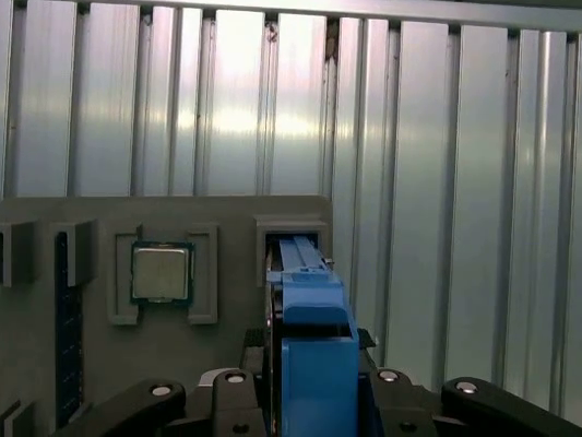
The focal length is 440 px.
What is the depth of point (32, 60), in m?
0.274
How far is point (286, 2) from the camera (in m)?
0.279
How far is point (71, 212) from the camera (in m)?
0.263
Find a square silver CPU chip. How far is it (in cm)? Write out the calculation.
Pixel: (161, 274)
Opposite edges: (131, 272), (191, 272)
Size in pixels = 191 − 131 = 60 px
True size ≈ 3.5 cm
Distance = focal length × true size / size in pixels = 440 × 3.5 / 60 = 25.7 cm
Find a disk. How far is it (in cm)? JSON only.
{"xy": [315, 344], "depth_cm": 11.5}
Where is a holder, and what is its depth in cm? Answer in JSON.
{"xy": [20, 254], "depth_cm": 25.4}
